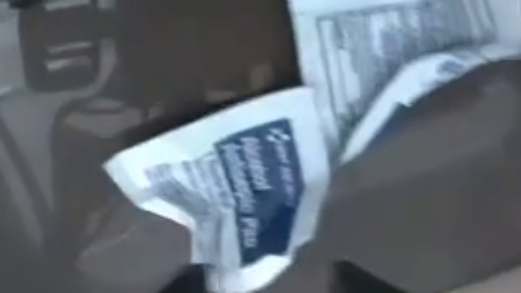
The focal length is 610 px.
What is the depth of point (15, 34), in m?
0.134
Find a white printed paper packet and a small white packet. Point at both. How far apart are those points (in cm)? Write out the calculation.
White printed paper packet: pixel (393, 12), depth ≈ 13.2 cm
Small white packet: pixel (230, 174), depth ≈ 14.2 cm
Difference in the image plane ≈ 5.0 cm
Depth difference = 14.2 − 13.2 = 1.0 cm
Total distance = √(difference in the image plane² + depth difference²) = √(5.0² + 1.0²) = 5.1 cm
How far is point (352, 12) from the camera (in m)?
0.132
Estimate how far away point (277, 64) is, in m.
0.139
